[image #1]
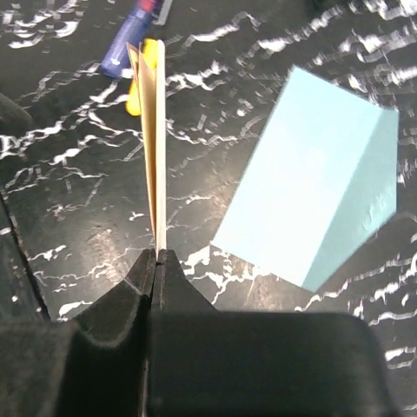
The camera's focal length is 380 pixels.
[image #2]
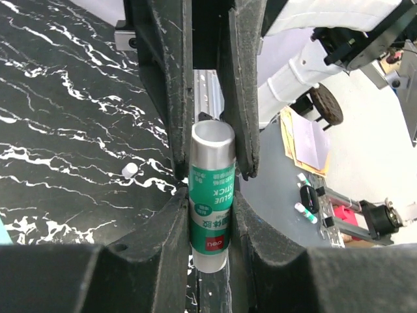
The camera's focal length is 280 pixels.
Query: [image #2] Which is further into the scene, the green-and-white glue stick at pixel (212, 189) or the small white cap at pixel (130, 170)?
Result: small white cap
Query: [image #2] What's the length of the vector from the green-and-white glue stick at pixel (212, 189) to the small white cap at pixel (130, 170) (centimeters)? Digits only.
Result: 40.3
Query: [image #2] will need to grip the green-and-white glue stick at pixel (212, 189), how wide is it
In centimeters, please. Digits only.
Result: 1.9
